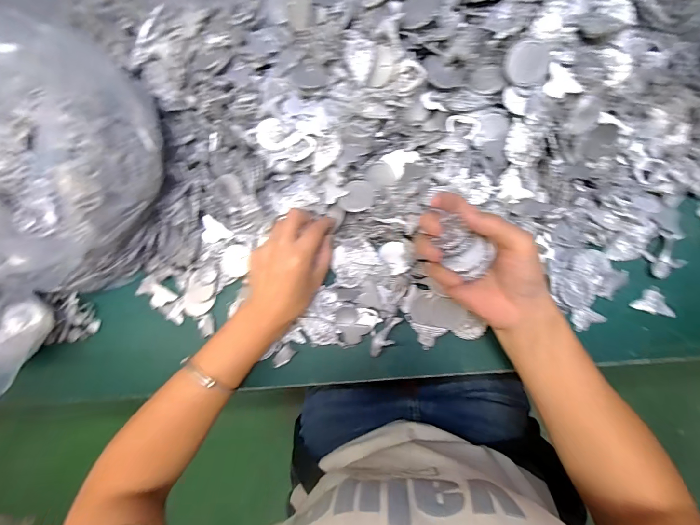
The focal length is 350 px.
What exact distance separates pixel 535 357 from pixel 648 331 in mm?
152

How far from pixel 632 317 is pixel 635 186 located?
13.7 centimetres

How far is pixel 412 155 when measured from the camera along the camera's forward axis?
387 millimetres

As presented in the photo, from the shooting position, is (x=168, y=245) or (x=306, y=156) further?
(x=168, y=245)

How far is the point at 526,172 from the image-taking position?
364 millimetres

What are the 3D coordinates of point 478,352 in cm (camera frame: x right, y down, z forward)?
(13.5, 9.4, 37.2)

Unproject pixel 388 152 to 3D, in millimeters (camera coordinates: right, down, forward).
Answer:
(42, -121, 388)

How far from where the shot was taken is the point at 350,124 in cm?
36.8

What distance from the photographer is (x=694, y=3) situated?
0.372m

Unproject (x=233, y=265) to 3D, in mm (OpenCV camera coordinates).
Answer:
(-139, 3, 423)

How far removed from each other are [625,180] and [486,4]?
0.757 ft

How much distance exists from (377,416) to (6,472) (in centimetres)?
153.2

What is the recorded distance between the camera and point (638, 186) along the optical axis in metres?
0.371

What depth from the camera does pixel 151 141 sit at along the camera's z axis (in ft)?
1.254

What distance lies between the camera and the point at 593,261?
0.365m

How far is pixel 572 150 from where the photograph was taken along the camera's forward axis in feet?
1.231

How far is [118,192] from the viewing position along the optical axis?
1.172 feet

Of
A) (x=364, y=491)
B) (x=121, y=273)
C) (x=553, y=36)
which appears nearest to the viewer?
(x=364, y=491)

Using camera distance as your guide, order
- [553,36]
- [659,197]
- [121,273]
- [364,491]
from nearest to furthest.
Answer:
[364,491]
[553,36]
[659,197]
[121,273]

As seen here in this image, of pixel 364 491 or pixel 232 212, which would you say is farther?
pixel 232 212

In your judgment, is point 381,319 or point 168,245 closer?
point 381,319

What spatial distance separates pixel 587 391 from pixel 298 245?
0.910 feet

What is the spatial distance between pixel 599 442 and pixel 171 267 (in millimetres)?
465
